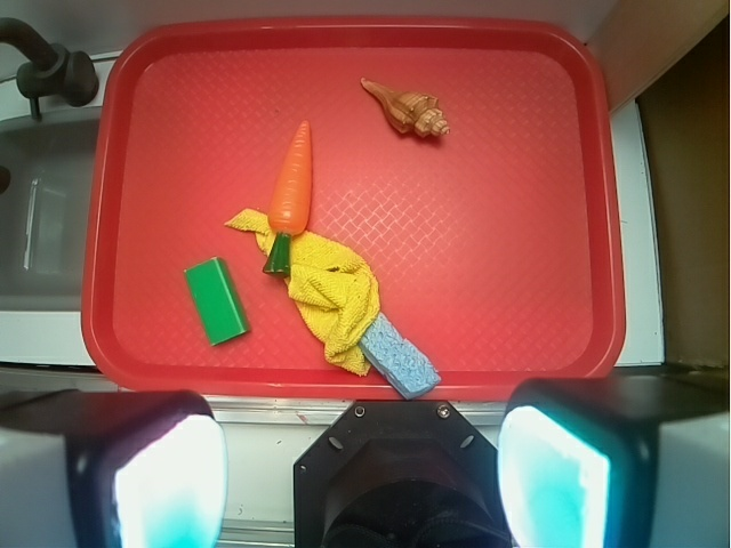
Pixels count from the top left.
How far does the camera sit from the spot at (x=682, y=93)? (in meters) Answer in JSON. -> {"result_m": 0.250}
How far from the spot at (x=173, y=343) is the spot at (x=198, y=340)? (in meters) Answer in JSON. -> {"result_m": 0.021}
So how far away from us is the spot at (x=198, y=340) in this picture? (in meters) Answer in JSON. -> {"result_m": 0.290}
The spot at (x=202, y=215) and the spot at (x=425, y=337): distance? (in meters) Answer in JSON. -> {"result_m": 0.200}
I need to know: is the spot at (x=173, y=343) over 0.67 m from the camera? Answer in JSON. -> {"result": false}
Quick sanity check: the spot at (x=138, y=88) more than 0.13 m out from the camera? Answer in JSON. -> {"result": true}
